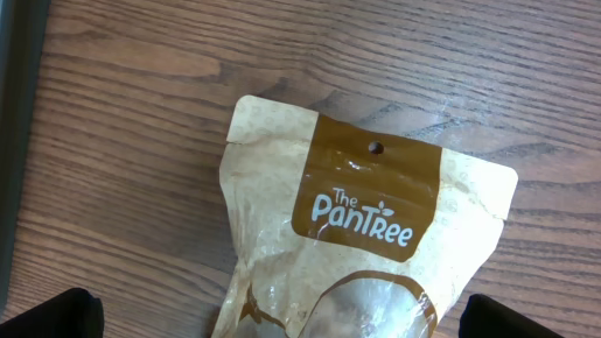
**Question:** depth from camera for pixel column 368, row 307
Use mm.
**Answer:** Roughly 200 mm.

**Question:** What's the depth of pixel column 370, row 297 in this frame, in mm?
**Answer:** Approximately 198 mm.

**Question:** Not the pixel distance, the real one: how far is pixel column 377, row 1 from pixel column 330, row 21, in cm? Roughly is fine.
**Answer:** Estimated: 3 cm.

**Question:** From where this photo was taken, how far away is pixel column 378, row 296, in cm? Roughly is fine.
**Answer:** Roughly 20 cm.

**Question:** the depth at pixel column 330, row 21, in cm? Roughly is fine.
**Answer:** 21 cm or so.

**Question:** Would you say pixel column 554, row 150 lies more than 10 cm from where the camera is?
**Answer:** yes

